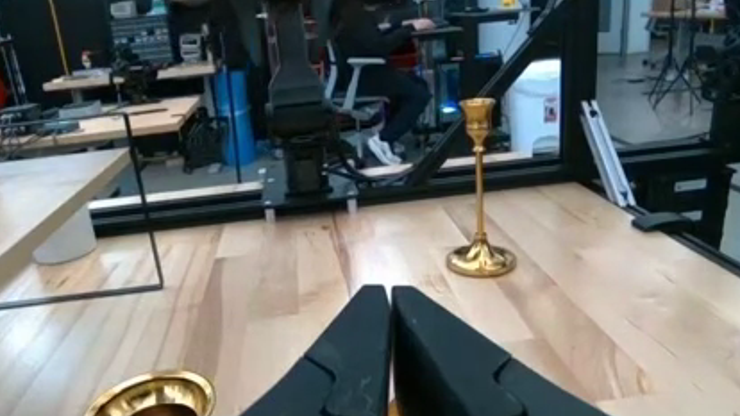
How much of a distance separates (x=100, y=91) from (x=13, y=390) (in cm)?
433.6

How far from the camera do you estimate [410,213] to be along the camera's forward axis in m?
0.732

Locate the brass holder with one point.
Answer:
(149, 404)

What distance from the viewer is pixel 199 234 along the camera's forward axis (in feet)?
2.372

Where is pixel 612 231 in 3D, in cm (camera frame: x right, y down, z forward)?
(25.7, 2.5, 63.0)

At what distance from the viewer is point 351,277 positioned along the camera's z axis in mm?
570

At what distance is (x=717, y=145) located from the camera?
0.836 metres

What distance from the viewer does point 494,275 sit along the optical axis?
0.551m

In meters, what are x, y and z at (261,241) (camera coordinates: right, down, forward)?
(-0.129, 0.040, 0.679)

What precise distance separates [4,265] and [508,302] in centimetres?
37.8

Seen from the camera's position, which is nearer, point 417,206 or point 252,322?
point 252,322

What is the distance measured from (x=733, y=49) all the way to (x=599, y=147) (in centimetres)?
23.1

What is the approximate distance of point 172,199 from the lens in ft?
2.654

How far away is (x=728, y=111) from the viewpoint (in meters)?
0.822

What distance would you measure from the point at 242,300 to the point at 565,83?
503mm

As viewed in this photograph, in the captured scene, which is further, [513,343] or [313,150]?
[313,150]

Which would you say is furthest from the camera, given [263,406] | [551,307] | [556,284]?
[556,284]

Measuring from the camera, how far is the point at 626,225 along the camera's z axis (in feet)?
2.110
